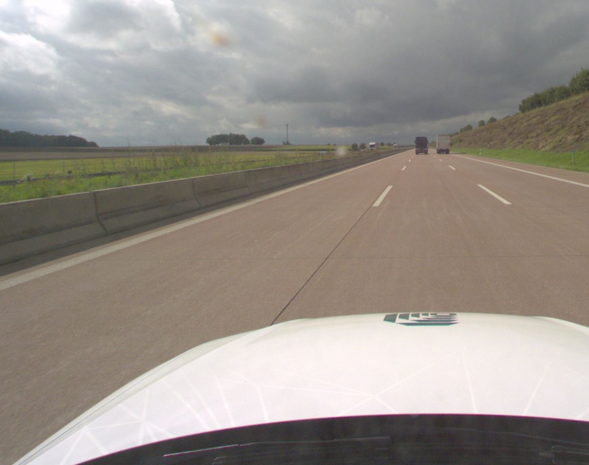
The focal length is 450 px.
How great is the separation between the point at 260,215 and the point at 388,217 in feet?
9.80

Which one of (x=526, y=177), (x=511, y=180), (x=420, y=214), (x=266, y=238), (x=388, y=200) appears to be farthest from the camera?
(x=526, y=177)

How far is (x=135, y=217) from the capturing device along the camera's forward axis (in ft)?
34.2

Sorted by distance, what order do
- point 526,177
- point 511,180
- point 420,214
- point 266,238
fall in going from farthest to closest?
point 526,177
point 511,180
point 420,214
point 266,238

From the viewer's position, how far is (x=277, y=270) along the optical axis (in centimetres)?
601

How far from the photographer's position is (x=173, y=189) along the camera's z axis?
1187 centimetres

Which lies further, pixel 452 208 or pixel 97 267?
pixel 452 208

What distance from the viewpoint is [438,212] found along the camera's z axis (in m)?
10.0

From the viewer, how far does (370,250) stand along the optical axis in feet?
21.7

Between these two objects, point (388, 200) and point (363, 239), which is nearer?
point (363, 239)

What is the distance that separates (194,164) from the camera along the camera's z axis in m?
15.8

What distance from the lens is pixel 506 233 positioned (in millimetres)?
7229

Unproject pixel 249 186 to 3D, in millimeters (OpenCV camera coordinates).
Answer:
(-1400, -1578, 16195)

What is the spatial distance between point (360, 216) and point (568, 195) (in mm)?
6697

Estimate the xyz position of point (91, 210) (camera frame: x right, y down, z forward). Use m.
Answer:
(-3.48, -0.50, 9.35)

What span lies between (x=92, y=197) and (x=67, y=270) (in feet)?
8.92

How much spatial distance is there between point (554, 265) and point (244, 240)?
5.06m

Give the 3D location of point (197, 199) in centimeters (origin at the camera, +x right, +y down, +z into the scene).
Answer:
(-240, -93, 1290)

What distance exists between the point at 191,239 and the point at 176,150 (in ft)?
27.4

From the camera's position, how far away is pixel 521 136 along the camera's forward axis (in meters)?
65.0

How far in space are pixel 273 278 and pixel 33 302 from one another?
94.0 inches

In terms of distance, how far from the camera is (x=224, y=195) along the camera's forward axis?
14.2 metres

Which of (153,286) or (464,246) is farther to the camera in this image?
(464,246)
